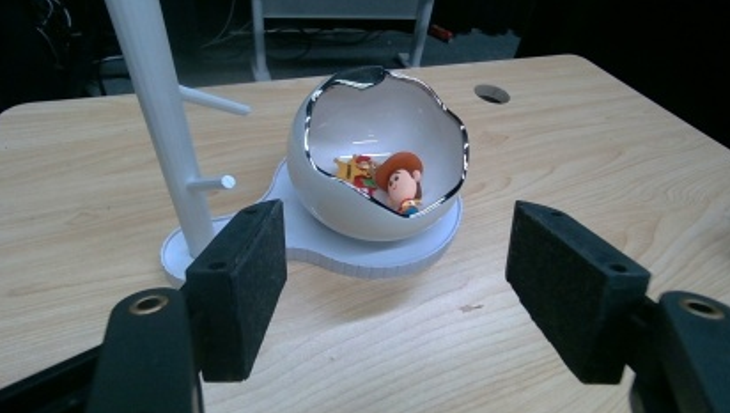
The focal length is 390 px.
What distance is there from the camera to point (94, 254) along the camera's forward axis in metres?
0.28

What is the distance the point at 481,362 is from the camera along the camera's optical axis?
0.26m

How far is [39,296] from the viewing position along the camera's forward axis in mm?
252

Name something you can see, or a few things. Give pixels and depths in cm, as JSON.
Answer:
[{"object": "white egg-shaped bowl", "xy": [376, 160], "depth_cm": 33.6}, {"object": "white post", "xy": [158, 107], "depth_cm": 18.8}, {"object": "cowboy figurine", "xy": [399, 181], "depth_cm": 29.7}]

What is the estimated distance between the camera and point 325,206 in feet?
0.84

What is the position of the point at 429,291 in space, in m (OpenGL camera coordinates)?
(0.050, -0.065, -0.295)

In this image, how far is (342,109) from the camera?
1.018ft

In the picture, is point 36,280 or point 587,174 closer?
point 36,280

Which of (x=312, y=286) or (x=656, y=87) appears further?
(x=656, y=87)

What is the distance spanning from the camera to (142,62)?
172 mm

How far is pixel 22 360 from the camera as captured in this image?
22.5 cm

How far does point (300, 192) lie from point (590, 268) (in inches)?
8.42

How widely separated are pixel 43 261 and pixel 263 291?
10.98 inches

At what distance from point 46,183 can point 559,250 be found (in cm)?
38.9

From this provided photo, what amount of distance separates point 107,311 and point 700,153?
0.66 meters

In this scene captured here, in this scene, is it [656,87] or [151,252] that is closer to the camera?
[151,252]

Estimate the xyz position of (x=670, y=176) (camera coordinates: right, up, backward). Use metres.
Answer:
(0.354, 0.035, -0.445)

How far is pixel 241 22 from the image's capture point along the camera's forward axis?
190.2 centimetres
